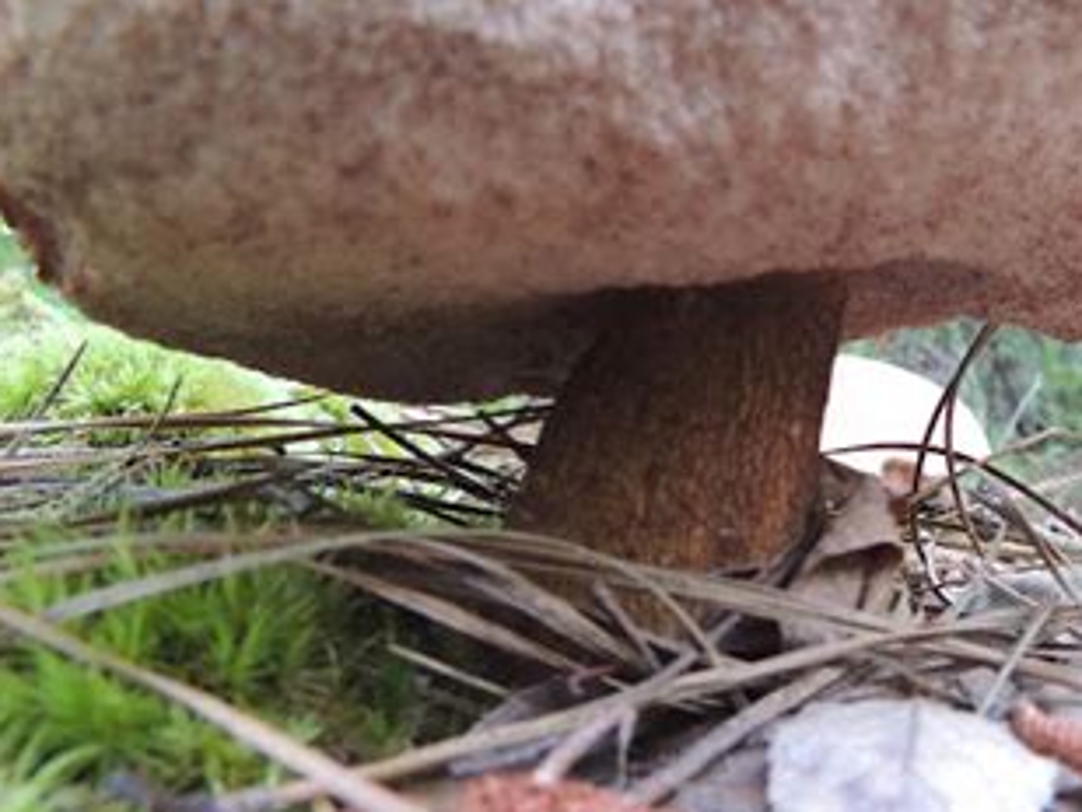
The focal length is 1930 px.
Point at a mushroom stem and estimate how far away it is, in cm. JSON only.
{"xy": [691, 425], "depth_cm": 22.9}
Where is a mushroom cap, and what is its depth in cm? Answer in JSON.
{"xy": [891, 418], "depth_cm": 34.4}
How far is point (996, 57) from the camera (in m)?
0.193
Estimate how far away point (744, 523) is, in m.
0.228
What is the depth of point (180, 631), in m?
0.197
